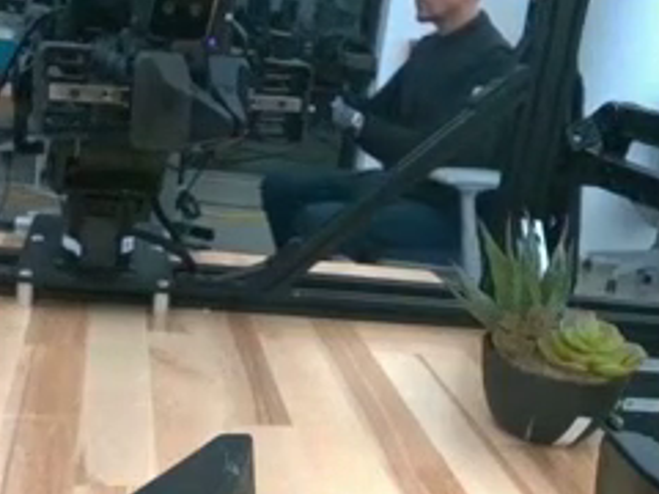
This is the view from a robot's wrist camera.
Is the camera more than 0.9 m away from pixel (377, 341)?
no
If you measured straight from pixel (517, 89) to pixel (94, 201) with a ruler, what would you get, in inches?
14.3 in
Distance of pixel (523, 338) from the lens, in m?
0.590 m
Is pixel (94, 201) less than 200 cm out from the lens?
yes
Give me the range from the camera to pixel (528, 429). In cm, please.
58.6 cm
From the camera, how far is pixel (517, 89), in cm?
76.6 cm
